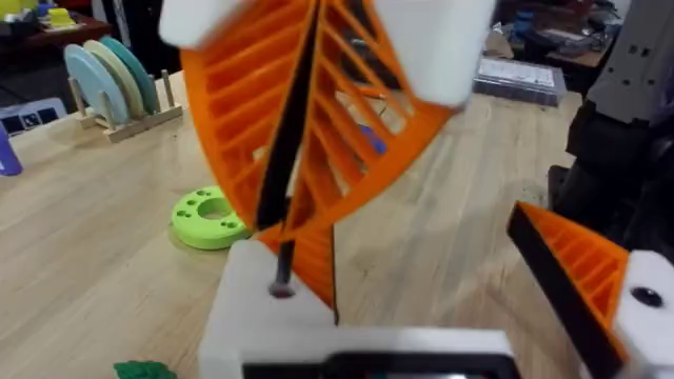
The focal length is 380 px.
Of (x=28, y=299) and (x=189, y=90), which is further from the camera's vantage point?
(x=28, y=299)

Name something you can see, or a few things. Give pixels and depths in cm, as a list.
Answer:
- white holder block (254,320): 9.7 cm

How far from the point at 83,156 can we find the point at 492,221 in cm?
53.0

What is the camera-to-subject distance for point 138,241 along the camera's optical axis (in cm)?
39.0

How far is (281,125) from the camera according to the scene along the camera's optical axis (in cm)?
12.5

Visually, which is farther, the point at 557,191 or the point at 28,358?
the point at 557,191

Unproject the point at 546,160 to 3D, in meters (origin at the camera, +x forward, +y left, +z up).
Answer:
(0.592, -0.328, 0.051)

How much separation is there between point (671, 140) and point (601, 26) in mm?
1620

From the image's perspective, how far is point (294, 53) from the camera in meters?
0.126

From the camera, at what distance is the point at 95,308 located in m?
0.324

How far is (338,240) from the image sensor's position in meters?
0.413

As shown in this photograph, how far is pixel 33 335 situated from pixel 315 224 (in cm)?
30.4

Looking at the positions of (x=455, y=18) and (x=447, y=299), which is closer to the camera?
(x=455, y=18)

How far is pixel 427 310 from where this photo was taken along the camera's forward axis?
34.8cm

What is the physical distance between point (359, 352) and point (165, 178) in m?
0.455

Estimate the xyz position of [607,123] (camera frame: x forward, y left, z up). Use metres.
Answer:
(0.368, -0.263, 0.067)

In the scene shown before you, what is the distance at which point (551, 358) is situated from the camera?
1.042 ft

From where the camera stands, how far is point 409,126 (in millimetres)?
114
